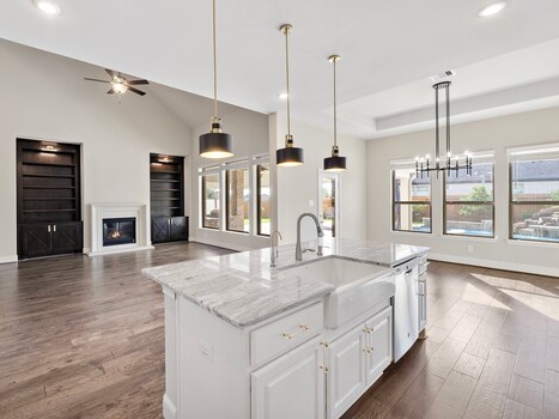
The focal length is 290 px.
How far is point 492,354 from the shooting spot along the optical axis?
2.81m

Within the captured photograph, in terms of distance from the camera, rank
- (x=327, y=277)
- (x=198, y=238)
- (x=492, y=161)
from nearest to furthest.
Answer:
(x=327, y=277)
(x=492, y=161)
(x=198, y=238)

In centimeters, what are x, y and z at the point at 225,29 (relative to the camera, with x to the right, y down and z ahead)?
(-50, -162, 246)

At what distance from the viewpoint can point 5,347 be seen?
7.93ft

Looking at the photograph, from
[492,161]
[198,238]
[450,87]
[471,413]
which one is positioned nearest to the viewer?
[471,413]

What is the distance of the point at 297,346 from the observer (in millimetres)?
1473

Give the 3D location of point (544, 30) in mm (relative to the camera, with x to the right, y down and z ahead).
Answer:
(2328, -1616, 2797)

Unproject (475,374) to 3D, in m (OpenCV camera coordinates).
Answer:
(1.49, 1.27, 2.51)

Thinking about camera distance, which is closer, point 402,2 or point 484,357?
point 402,2

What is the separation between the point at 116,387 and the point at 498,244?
21.2ft

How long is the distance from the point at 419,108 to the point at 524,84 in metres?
1.50

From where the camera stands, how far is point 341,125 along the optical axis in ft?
20.1

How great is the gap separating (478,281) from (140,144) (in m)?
8.00

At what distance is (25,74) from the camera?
225 inches

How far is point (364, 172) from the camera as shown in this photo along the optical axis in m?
7.56

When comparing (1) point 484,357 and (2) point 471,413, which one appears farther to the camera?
(1) point 484,357

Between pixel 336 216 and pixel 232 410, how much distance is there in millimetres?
5698

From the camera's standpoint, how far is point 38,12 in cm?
203

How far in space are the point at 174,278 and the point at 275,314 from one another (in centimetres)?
73

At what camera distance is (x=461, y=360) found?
2.69 meters

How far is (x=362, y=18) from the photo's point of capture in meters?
2.44

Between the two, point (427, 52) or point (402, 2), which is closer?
point (402, 2)

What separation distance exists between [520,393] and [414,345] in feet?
2.44
